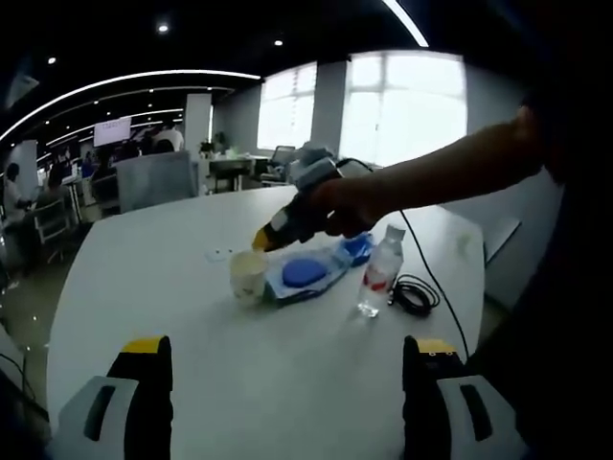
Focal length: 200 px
**Question:** Is the spot at pixel (239,103) or the spot at pixel (306,245) the nearer one?
**Answer:** I'd say the spot at pixel (306,245).

**Question:** Verify: the spot at pixel (297,100) has smaller depth from the camera than the spot at pixel (142,212).
**Answer:** No

**Question:** how much further back is the spot at pixel (457,243) compared to the spot at pixel (340,312)
**Answer:** by 33.7 cm

**Question:** In three-dimensional space, how far apart are the spot at pixel (339,379) and the spot at pixel (239,103)?
**Answer:** About 562.4 cm.

**Question:** What is the true 3D distance from the spot at pixel (457,243) to the spot at pixel (142,212)?
**Answer:** ~139.3 cm

